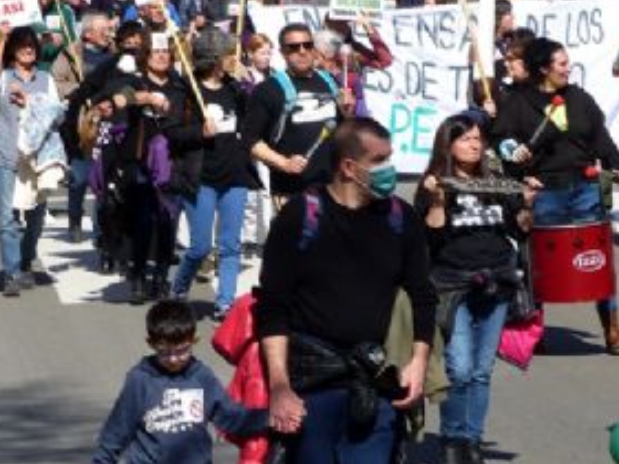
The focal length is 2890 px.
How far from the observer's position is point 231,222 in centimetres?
1690

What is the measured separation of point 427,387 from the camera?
31.5ft

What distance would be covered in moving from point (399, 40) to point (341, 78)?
20.0 ft

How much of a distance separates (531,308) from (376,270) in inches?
148

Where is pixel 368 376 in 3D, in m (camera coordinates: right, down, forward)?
(0.18, 0.45, 8.94)

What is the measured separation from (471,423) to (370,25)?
38.7 feet

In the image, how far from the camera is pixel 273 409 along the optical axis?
29.2ft

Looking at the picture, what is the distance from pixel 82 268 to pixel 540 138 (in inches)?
221

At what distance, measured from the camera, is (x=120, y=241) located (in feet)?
58.2

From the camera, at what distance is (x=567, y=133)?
14.7 meters

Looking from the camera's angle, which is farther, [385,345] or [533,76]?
[533,76]

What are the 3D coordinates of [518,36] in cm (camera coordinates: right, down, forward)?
(114, -107, 1579)

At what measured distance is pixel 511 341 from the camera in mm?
12743

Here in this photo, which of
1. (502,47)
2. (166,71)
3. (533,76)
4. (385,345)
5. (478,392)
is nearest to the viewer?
(385,345)

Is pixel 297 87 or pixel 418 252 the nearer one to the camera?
pixel 418 252

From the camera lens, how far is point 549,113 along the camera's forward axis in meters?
14.6

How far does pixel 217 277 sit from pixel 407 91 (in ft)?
25.6

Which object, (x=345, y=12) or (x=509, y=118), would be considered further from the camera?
(x=345, y=12)

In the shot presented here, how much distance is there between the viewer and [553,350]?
51.4 feet

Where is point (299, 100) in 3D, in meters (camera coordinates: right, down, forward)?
(-0.05, -0.72, 15.80)

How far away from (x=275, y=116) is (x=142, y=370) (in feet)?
21.6

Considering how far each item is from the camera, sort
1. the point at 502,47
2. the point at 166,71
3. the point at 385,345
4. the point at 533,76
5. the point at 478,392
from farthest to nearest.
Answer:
1. the point at 502,47
2. the point at 166,71
3. the point at 533,76
4. the point at 478,392
5. the point at 385,345

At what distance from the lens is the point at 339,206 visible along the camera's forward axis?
355 inches
